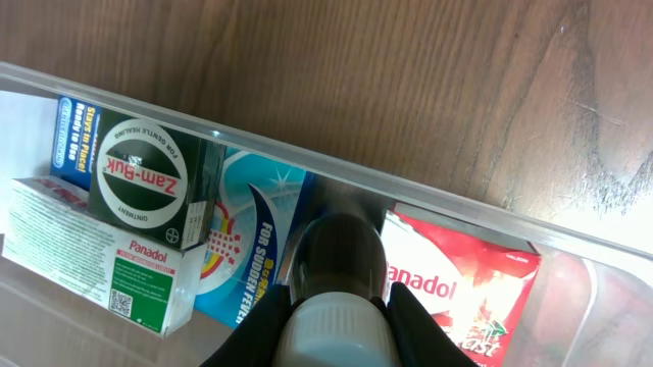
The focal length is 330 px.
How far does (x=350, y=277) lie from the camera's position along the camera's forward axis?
8.7cm

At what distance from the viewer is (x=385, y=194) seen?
188 mm

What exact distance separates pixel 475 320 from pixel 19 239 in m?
0.257

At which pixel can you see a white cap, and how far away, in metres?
(332,328), 0.066 metres

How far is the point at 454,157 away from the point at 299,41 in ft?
0.372

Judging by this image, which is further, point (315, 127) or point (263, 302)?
point (315, 127)

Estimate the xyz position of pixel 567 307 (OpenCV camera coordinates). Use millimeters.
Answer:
(125, 65, 172)

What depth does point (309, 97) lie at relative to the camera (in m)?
0.200

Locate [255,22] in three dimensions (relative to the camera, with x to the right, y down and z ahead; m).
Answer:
(-0.046, -0.100, 0.205)

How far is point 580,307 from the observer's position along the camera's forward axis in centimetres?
17.1

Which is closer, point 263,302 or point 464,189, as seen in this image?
point 263,302

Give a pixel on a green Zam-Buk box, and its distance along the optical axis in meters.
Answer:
(143, 184), 0.169 meters

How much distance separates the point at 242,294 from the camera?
7.40 inches

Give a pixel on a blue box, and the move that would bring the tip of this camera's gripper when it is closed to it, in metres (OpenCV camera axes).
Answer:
(250, 245), offset (-0.043, 0.001, 0.090)

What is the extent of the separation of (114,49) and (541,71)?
0.273 meters

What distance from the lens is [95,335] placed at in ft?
0.864

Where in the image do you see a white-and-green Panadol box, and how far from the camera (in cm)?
(94, 254), 17.9 cm

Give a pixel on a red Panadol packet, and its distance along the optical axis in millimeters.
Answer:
(461, 296), 157 millimeters

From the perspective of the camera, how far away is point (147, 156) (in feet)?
0.546

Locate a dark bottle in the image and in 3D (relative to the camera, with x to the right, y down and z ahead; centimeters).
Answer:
(339, 258), at (0.3, 2.1, 9.6)

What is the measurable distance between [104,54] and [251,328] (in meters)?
0.257

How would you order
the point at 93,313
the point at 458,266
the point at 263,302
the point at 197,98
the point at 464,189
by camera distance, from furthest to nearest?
the point at 93,313 > the point at 197,98 > the point at 464,189 > the point at 458,266 > the point at 263,302

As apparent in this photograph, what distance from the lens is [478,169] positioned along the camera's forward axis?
0.586 feet
